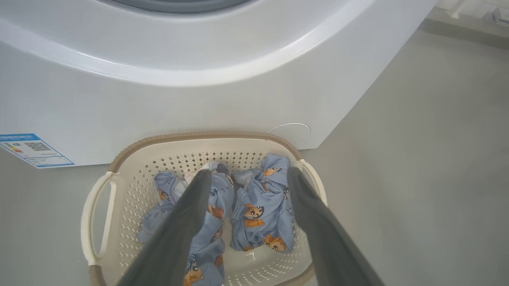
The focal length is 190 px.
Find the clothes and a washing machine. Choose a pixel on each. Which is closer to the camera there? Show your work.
Clothes: pixel (263, 206), depth ≈ 29.6 cm
Washing machine: pixel (199, 99), depth ≈ 26.5 cm
Depths: 26.5 < 29.6
Closer: washing machine
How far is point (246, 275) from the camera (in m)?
0.315
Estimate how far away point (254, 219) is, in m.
0.308
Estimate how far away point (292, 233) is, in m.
0.308
